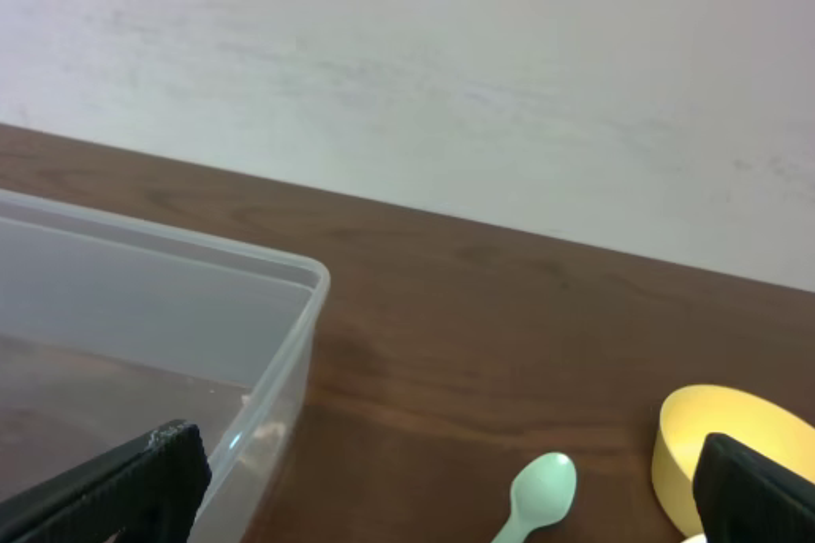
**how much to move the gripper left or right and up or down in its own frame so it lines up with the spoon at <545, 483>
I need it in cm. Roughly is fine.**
right by 6 / down by 16

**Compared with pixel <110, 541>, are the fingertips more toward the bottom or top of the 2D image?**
top

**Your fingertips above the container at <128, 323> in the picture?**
no

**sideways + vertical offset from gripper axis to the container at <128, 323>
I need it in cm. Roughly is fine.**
left by 20 / down by 9

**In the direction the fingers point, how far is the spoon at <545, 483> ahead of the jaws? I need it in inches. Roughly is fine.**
6

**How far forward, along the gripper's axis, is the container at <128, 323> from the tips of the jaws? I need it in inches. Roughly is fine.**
8

